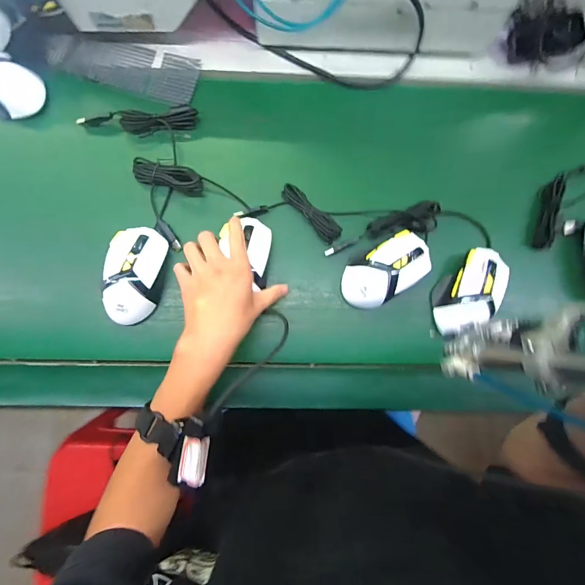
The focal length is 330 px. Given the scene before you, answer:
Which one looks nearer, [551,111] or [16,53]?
[16,53]

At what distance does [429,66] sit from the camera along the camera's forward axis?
471mm

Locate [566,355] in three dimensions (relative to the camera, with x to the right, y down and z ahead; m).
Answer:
(0.145, 0.033, 0.170)

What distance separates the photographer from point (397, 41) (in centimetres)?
44.8

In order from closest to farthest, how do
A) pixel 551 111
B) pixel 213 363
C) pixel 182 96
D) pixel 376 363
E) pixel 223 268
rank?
pixel 213 363 → pixel 223 268 → pixel 376 363 → pixel 182 96 → pixel 551 111

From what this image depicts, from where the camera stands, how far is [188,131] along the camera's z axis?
46.5 centimetres

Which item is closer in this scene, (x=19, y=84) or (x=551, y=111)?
(x=19, y=84)

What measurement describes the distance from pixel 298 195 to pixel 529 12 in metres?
0.409

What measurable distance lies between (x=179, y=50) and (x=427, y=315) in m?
0.517

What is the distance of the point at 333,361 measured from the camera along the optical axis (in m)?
0.433

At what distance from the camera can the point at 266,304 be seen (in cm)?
40.2

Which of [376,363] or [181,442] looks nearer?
[181,442]

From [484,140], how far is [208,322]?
0.727 meters

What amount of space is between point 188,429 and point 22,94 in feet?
1.638

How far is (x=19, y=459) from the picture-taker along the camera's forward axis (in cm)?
128.5

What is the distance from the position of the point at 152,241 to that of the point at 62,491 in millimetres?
646

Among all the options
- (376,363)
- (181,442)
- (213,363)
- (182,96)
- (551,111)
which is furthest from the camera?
(551,111)

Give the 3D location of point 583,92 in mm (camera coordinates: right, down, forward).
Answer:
(467, -322, 518)

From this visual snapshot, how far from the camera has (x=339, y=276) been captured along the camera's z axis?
0.427 m

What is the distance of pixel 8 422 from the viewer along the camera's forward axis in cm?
123.8

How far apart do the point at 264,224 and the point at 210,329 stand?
0.173m

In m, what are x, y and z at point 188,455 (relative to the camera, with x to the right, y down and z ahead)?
(-0.092, 0.145, 0.292)

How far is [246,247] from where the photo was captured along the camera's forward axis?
40.4 centimetres
